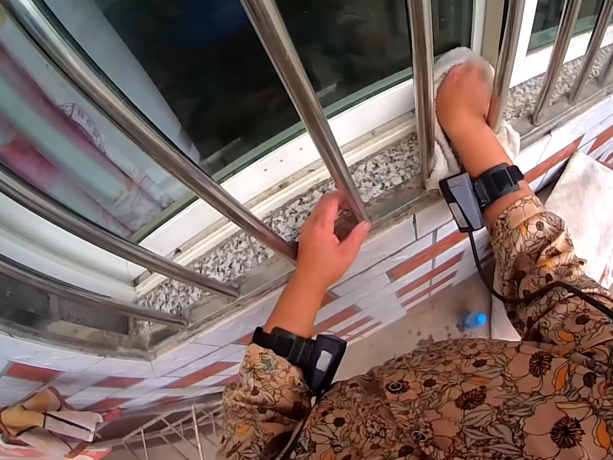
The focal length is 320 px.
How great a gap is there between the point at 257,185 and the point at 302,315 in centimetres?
20.0

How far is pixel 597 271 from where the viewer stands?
1.605ft

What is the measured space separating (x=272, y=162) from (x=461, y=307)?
1.133 m

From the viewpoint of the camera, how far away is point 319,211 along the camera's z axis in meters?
0.376

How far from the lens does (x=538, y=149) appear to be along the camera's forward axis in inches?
17.97

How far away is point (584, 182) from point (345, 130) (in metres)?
0.568

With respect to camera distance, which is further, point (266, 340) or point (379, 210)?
point (379, 210)

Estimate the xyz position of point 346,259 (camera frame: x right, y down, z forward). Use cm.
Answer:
(4.6, 3.4, 37.4)

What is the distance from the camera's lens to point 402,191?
423 millimetres

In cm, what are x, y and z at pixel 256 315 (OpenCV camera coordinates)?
(-8.1, 13.2, 48.9)

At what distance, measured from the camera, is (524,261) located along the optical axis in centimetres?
29.9

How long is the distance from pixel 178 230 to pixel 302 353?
0.275 metres

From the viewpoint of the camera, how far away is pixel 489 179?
1.058ft

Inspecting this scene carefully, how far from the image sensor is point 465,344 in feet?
0.865

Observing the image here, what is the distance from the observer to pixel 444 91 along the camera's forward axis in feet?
1.190

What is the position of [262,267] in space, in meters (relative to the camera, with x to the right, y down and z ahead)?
(-0.063, 0.052, 0.447)

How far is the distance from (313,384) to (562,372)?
10.48 inches

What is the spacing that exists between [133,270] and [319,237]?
356 millimetres

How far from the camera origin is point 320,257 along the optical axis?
1.226ft
